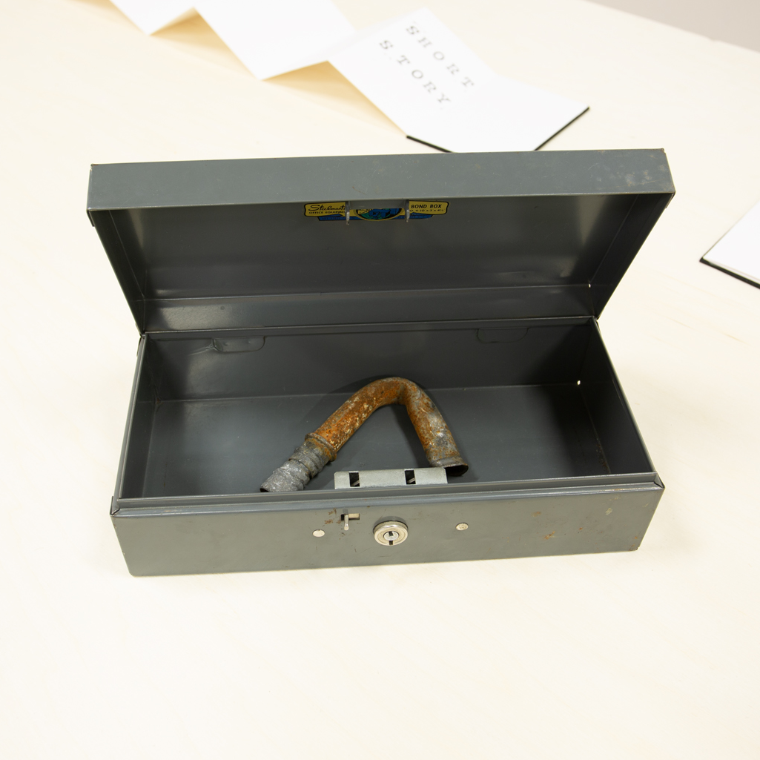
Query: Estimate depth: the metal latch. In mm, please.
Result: 461
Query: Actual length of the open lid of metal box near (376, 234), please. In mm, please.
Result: 288
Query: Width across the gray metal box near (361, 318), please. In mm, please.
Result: 252
